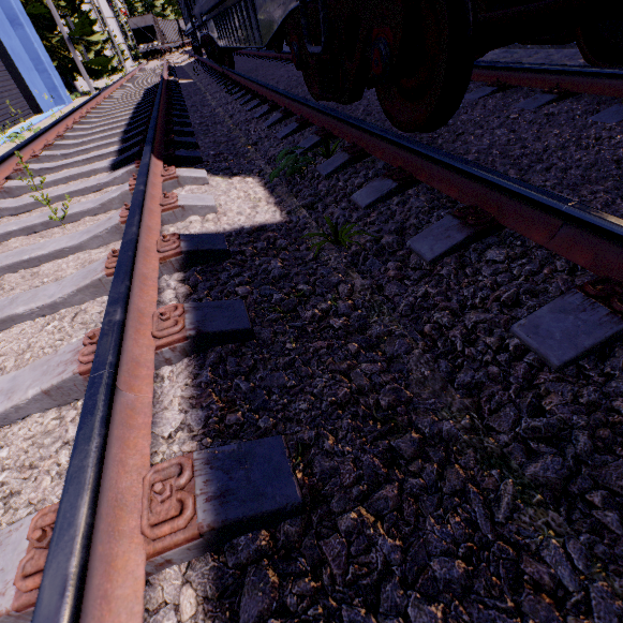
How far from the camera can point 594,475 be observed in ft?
3.30

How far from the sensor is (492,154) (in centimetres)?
255

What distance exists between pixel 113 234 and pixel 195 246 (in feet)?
3.13

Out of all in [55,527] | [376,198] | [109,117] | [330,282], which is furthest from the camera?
[109,117]

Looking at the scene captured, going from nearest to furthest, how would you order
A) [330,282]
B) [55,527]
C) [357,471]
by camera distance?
[55,527], [357,471], [330,282]

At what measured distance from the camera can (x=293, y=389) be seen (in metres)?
1.34

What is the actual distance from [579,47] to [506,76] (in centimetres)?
80

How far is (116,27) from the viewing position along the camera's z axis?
50437mm

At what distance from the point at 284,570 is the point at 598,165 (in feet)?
9.03

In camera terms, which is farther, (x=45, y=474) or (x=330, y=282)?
(x=330, y=282)

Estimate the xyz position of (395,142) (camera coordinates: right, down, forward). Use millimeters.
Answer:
(617, -1259, 2539)

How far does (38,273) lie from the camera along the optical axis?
7.91 ft

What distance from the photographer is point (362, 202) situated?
240cm

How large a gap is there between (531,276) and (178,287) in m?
1.77

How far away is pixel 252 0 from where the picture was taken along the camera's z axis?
4403mm

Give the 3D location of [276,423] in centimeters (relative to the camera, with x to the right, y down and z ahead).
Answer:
(-13, 39, 122)

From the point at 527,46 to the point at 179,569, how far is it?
339 inches

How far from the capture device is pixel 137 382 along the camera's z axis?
1213 mm

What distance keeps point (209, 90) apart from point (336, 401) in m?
10.8

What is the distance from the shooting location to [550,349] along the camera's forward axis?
1262 millimetres

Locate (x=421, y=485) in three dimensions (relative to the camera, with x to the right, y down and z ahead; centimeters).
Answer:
(33, 52, 105)

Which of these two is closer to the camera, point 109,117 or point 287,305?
point 287,305
